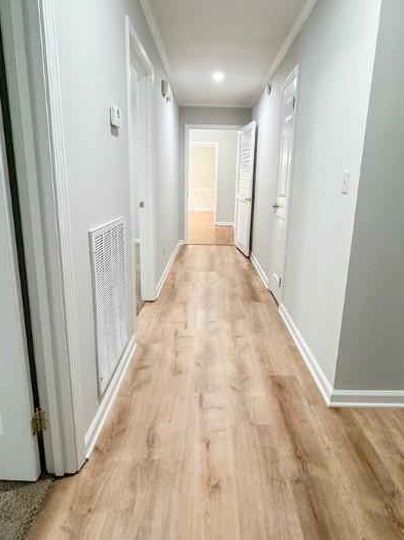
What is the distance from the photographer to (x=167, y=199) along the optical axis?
3815 mm

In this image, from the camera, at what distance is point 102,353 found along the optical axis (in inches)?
60.9

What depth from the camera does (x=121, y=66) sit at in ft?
5.47

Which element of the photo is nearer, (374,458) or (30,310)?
(30,310)

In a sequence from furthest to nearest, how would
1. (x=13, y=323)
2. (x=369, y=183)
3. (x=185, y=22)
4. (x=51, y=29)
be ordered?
(x=185, y=22) → (x=369, y=183) → (x=13, y=323) → (x=51, y=29)

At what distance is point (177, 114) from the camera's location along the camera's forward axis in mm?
4751

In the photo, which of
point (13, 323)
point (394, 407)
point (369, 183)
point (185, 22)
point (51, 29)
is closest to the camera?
point (51, 29)

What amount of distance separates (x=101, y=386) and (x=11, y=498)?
477 mm

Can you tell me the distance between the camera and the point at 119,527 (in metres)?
1.14

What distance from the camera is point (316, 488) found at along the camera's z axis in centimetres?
128

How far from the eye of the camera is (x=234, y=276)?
12.9 ft

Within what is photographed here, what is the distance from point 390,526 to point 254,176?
4.00m

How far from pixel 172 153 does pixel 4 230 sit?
138 inches

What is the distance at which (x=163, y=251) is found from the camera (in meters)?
3.65

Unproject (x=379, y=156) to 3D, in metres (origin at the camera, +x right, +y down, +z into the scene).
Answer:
(0.84, -0.54, 1.38)

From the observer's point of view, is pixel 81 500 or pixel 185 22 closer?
pixel 81 500

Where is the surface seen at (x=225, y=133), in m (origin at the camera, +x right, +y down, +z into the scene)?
(0.58, -3.32, 7.13)

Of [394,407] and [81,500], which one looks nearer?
[81,500]

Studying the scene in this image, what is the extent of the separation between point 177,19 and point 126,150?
1.40 meters

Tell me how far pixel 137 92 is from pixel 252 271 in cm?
258

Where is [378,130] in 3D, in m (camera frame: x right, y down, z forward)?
(0.82, -0.65, 1.35)

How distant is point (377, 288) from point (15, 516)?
1772 millimetres

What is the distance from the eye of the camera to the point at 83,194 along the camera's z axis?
125 cm
